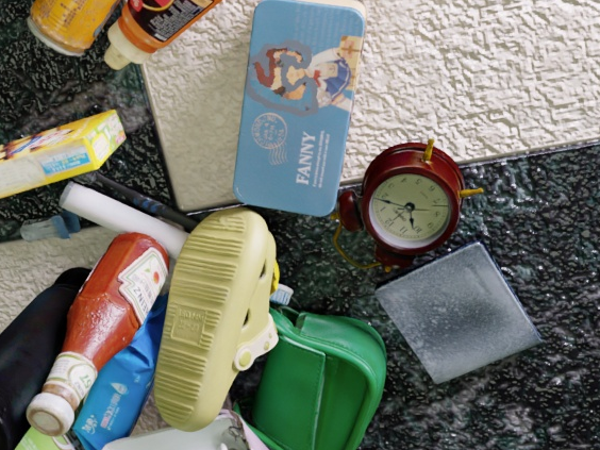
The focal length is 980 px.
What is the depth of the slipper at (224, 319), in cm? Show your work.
Edge pixels: (236, 207), (200, 430)
Actual size across the view ≈ 18.9 cm
Size in pixels = √((236 − 200)² + (430 − 207)²) = 226 px
Depth = focal length × actual size / size in pixels = 980 × 18.9 / 226 = 82.0 cm
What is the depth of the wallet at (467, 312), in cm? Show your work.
Edge pixels: (406, 341), (511, 289)
Actual size across the view ≈ 9.8 cm
Size in pixels = √((511 − 406)² + (341 − 289)²) = 117 px
Depth = focal length × actual size / size in pixels = 980 × 9.8 / 117 = 82.1 cm
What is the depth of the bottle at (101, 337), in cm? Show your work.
Edge pixels: (150, 238), (39, 432)
Actual size across the view ≈ 18.0 cm
Size in pixels = √((150 − 39)² + (432 − 238)²) = 224 px
Depth = focal length × actual size / size in pixels = 980 × 18.0 / 224 = 78.8 cm
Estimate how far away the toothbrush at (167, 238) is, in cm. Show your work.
Edge pixels: (62, 191), (292, 294)
Actual size across the view ≈ 22.2 cm
Size in pixels = √((292 − 62)² + (294 − 191)²) = 252 px
Depth = focal length × actual size / size in pixels = 980 × 22.2 / 252 = 86.3 cm
